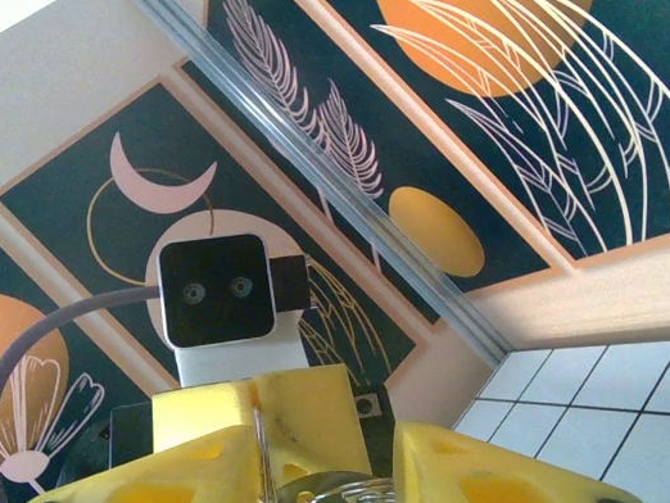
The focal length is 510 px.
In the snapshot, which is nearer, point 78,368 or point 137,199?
point 78,368

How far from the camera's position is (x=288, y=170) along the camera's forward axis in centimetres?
85.6

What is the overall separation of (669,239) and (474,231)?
0.820 feet

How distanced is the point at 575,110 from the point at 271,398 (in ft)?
1.54

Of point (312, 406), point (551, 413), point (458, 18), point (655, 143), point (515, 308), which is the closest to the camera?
point (312, 406)

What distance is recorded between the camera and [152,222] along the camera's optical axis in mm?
775

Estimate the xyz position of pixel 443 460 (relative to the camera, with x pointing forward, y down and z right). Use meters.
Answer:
(0.073, 0.030, 0.016)

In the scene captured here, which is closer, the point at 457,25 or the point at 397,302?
the point at 457,25

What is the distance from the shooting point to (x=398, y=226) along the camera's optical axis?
2.780 ft

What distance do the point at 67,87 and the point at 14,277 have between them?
1.013 feet

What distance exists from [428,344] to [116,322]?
49.5 centimetres

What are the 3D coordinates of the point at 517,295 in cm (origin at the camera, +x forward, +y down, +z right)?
(74.4, 6.4, 26.5)

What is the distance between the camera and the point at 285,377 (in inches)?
4.29

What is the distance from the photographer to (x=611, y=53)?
0.42 m

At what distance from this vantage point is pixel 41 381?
68.2cm

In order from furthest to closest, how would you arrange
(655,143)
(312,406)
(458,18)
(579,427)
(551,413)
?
(551,413), (579,427), (458,18), (655,143), (312,406)

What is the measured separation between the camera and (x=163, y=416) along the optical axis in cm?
11.5

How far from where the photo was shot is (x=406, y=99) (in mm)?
624

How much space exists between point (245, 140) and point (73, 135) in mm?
267

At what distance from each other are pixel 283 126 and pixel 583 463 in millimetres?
634

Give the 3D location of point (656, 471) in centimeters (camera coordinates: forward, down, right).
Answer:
(43.9, 18.9, 27.6)

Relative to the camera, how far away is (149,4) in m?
0.84

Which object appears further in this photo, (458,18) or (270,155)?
(270,155)
